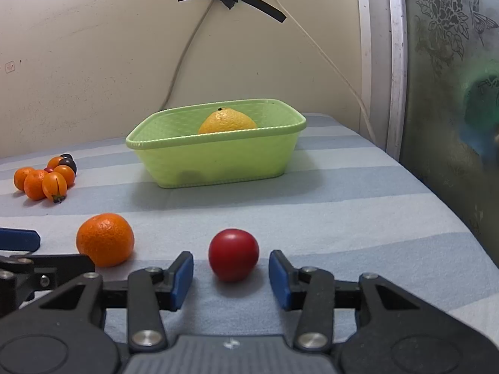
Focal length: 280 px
[request] If the mandarin seen at (105, 239) were pushed directly away from the centre of the photo, which way would it move in the image, right or left?
[reply] left
[request] If a divider were set up midway between the tomato seen at (233, 255) and the mandarin seen at (105, 239), which compartment would the tomato seen at (233, 255) end up in, from the camera's view: left or right?
[reply] right
